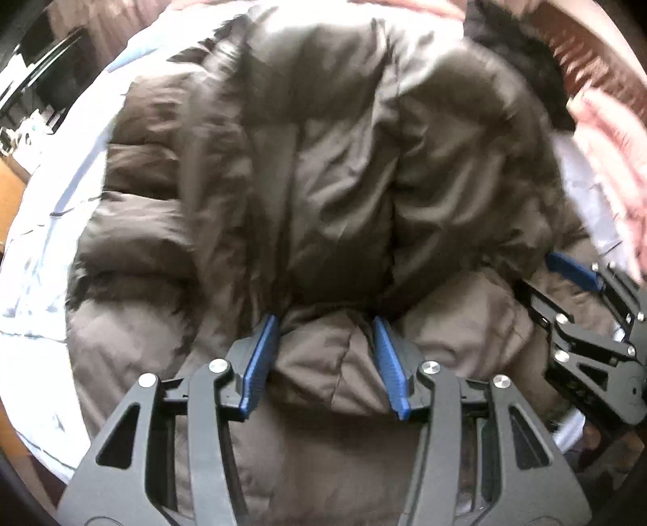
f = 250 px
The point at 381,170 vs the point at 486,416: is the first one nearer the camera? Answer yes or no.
no
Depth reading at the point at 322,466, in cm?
10.5
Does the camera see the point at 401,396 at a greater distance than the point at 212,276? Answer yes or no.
no
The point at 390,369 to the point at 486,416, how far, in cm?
4.0
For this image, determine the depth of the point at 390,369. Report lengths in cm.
8.1
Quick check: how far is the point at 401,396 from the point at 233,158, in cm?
11.2
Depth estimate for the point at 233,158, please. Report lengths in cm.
9.7
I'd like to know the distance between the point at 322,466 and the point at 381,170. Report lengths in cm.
15.6
